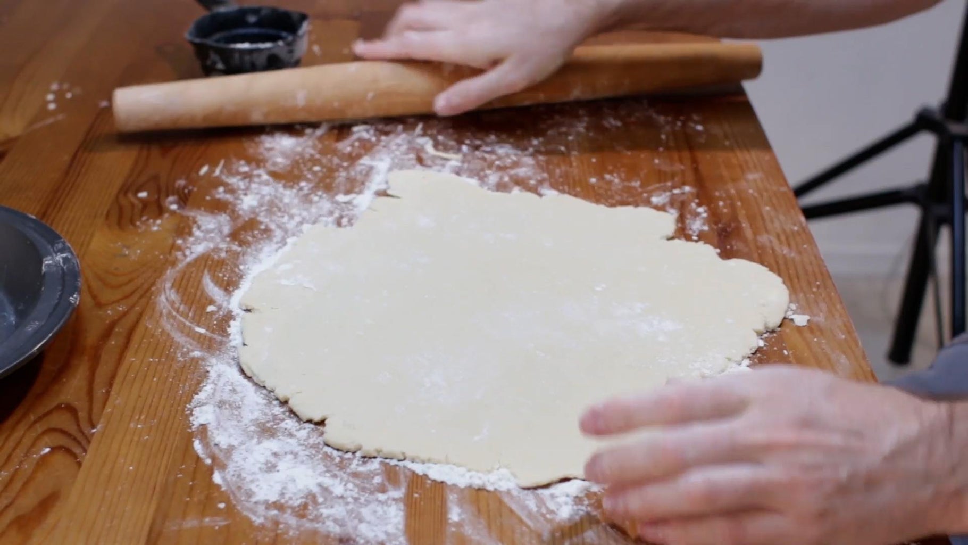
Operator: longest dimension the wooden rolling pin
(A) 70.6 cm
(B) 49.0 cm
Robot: (B)
